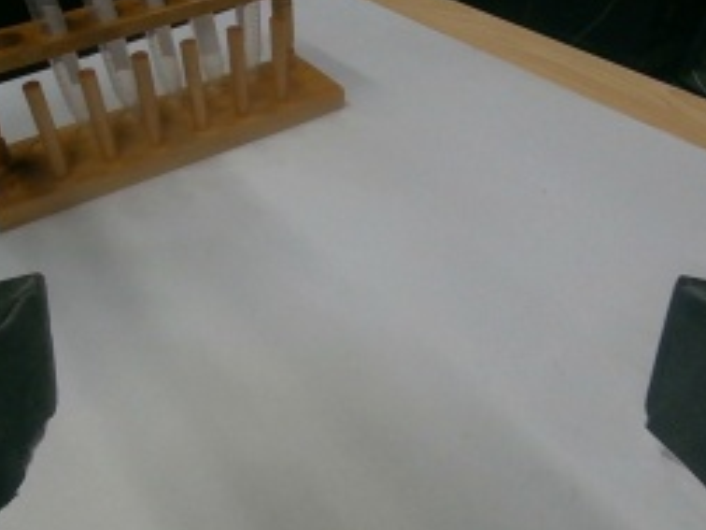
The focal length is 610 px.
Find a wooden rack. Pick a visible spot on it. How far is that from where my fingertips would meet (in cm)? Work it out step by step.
Where the fingertips would meet: pixel (335, 298), depth ≈ 11.2 cm
Wooden rack: pixel (46, 172), depth ≈ 36.6 cm
Forward = object depth - fingertip depth = 36.6 - 11.2 = 25.4 cm
Right of the fingertips ≈ -15.4 cm
Down from the fingertips ≈ -6.1 cm
Distance = √(forward² + right² + down²) = √(25.4² + (-15.4)² + (-6.1)²) = 30.3 cm
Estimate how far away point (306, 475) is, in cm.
23.5
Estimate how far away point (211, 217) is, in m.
0.35
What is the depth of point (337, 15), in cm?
54.5
